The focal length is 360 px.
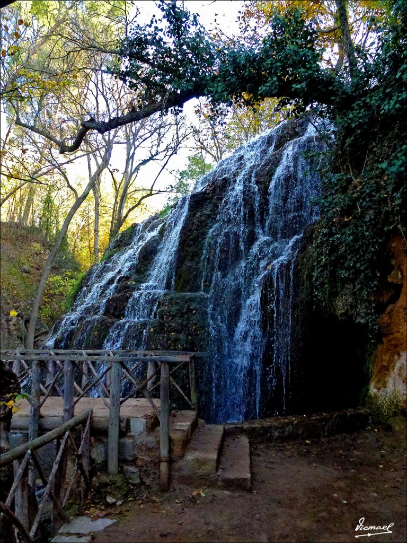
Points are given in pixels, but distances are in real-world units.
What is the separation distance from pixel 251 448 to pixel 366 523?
217cm

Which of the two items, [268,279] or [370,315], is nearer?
[370,315]

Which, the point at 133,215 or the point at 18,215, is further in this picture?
the point at 133,215

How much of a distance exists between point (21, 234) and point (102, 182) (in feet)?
27.4

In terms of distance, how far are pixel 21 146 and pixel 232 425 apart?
1247cm

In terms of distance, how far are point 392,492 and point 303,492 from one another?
1.11 metres

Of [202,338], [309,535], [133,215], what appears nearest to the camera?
[309,535]

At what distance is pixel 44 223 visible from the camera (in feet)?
67.5

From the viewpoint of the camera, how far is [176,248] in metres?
11.4

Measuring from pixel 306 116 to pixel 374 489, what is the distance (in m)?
7.78

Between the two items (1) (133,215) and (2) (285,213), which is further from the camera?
(1) (133,215)

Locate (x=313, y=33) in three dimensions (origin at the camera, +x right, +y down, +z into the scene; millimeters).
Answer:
(2493, -5363, 8148)

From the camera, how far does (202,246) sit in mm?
11078

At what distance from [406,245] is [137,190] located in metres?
17.0

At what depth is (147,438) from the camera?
4.71m

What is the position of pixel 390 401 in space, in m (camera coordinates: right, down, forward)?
(3.35, 2.33, 6.47)

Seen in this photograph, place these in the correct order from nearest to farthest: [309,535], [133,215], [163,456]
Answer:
[309,535]
[163,456]
[133,215]

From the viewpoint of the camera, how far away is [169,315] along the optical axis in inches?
345

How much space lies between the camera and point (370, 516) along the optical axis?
3908 mm

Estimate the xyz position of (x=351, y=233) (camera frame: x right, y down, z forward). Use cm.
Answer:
(287, -74, 702)

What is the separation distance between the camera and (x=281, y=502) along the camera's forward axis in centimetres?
419

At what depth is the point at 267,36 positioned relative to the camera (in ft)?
27.4

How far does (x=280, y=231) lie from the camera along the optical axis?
10.5 metres
